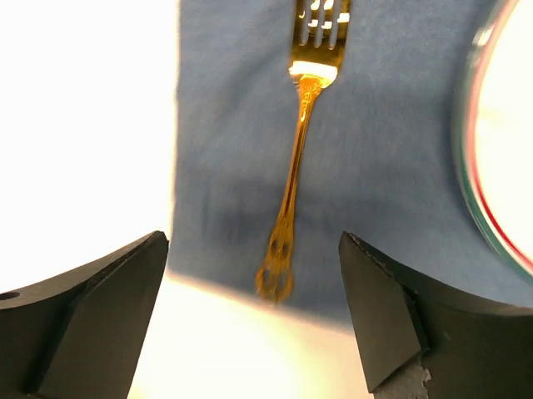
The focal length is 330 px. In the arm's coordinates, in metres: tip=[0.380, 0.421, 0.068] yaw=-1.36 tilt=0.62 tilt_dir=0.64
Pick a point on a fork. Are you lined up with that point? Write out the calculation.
Fork: pixel (321, 20)
Spot straight below the gripper: (280, 206)
Offset right in the image ≈ 0.018 m
Offset up in the image ≈ 0.097 m
Image right, in the arm's axes = (cos(yaw), sin(yaw)) = (cos(-1.36), sin(-1.36)) = (0.209, -0.978)
Image up, in the arm's axes = (-sin(yaw), cos(yaw)) = (0.978, 0.209)
Move = offset right × image right + offset up × image up = 0.018 × (0.209, -0.978) + 0.097 × (0.978, 0.209) = (0.099, 0.003) m
Goal = tip + move = (0.380, 0.421) + (0.099, 0.003) = (0.479, 0.424) m
Length of the move = √(0.099² + 0.003²) = 0.099 m
Lined up (within 0.02 m)? 0.099 ≥ 0.02, so no
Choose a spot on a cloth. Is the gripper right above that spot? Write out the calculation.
Cloth: pixel (378, 180)
Spot straight below the gripper: (280, 206)
Offset right in the image ≈ 0.053 m
Offset up in the image ≈ 0.020 m
Image right, in the arm's axes = (cos(yaw), sin(yaw)) = (cos(-1.36), sin(-1.36)) = (0.209, -0.978)
Image up, in the arm's axes = (-sin(yaw), cos(yaw)) = (0.978, 0.209)
Move = offset right × image right + offset up × image up = 0.053 × (0.209, -0.978) + 0.020 × (0.978, 0.209) = (0.031, -0.048) m
Goal = tip + move = (0.380, 0.421) + (0.031, -0.048) = (0.411, 0.373) m
Length of the move = √(0.031² + (-0.048)²) = 0.057 m
Lined up (within 0.02 m)? 0.057 ≥ 0.02, so no
